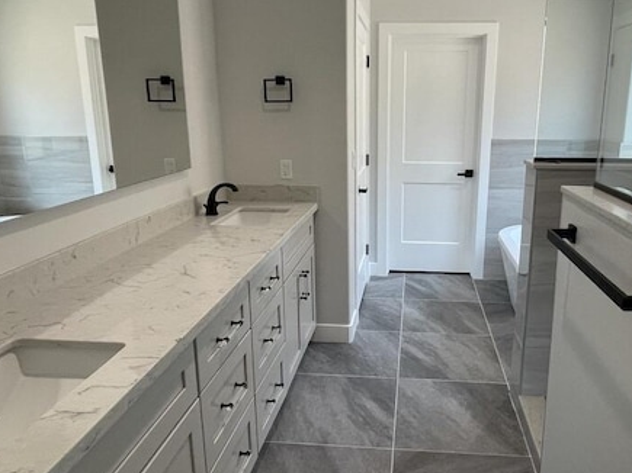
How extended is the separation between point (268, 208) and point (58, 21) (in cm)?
143

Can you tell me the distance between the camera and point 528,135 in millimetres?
3936

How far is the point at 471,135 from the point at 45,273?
340 centimetres

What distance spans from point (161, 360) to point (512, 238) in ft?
10.3

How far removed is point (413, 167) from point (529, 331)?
7.22 feet

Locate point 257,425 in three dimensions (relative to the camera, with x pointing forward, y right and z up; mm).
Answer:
(2076, -231, -781)

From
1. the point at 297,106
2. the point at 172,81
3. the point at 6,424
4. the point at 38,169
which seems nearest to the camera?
the point at 6,424

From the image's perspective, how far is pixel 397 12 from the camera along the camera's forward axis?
3.91 metres

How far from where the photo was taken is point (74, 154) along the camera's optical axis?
1801 mm

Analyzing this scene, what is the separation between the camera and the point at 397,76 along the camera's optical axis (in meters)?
4.08

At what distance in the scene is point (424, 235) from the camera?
441cm

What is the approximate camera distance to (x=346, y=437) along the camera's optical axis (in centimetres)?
231

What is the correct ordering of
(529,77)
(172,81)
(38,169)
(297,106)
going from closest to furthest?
(38,169)
(172,81)
(297,106)
(529,77)

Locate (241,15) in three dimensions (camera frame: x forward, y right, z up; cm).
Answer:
(286, -41, 127)

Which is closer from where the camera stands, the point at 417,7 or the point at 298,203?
the point at 298,203

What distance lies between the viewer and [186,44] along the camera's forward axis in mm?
2578

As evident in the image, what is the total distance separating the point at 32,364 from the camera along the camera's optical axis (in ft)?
4.44

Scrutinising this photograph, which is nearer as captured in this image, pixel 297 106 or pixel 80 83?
pixel 80 83

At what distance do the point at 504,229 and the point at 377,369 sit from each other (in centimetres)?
180

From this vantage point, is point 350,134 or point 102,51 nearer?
point 102,51

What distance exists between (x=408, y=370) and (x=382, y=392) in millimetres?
281

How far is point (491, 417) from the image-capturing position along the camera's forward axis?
2372mm

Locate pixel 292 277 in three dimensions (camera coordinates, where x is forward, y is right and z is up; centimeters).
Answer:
(257, -11, -21)
